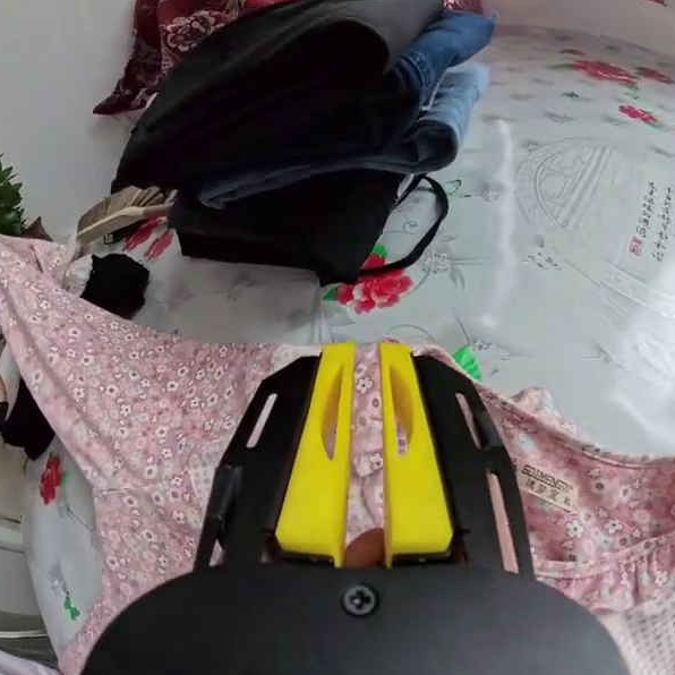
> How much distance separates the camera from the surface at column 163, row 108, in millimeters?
233 mm
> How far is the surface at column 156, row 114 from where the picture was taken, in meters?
0.238 m
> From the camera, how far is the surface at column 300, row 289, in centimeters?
34.0 cm
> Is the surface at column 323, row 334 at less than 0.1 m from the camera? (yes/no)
no
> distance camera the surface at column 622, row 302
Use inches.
8.2 in
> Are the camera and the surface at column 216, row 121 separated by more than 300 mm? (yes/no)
no
